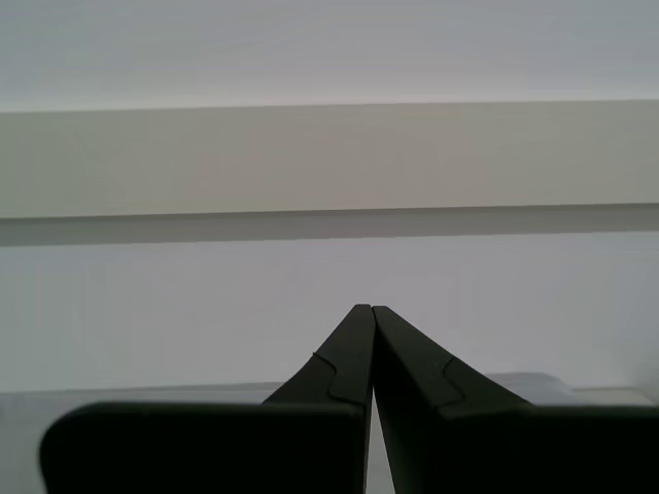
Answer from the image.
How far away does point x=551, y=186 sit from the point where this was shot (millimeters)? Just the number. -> 433
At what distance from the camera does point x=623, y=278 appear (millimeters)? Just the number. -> 505
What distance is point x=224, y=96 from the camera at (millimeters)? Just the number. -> 426
